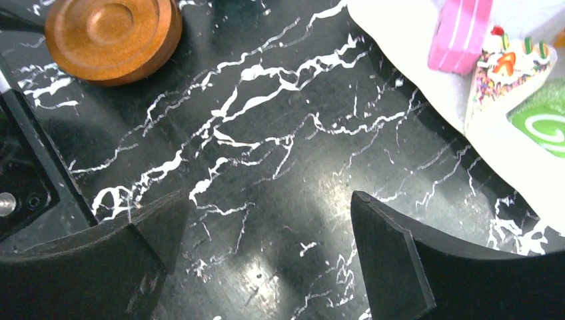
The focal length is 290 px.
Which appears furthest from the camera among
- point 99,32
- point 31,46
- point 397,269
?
point 31,46

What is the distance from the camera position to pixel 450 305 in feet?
0.21

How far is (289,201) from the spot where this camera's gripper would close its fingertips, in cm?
9.3

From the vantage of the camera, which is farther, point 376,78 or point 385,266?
point 376,78

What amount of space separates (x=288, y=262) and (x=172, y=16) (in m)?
0.22

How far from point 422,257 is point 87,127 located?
0.958 ft

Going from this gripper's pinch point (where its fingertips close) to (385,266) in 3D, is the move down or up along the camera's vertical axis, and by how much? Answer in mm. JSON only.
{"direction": "down", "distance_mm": 18}

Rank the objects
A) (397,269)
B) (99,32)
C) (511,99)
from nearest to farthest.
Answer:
1. (397,269)
2. (511,99)
3. (99,32)

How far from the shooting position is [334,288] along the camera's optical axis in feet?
0.74

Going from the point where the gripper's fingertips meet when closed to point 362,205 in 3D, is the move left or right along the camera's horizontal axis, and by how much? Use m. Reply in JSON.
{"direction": "right", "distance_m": 0.042}

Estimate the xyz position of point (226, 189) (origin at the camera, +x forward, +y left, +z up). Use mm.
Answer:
(245, 48, -22)

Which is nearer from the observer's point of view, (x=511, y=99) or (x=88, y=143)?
(x=511, y=99)

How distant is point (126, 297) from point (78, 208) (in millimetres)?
208

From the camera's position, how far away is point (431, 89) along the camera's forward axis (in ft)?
0.77

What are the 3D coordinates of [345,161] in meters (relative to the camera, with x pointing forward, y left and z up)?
(0.244, -0.053, 0.002)

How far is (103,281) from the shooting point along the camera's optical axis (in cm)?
7.8

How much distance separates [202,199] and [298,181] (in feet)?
0.27

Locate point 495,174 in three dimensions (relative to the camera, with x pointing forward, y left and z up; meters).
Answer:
(0.235, -0.174, -0.009)

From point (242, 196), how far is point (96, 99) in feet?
0.55

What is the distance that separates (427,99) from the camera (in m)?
0.25

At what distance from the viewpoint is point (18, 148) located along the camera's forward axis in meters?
0.26

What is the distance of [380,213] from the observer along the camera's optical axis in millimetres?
106

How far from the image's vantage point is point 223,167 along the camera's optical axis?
249 millimetres

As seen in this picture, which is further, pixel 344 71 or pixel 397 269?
pixel 344 71

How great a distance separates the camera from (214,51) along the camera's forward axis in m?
0.27

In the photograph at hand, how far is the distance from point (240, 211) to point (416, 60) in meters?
0.20

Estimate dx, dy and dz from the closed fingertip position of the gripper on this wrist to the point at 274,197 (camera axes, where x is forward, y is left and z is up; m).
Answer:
(0.092, 0.000, -0.011)
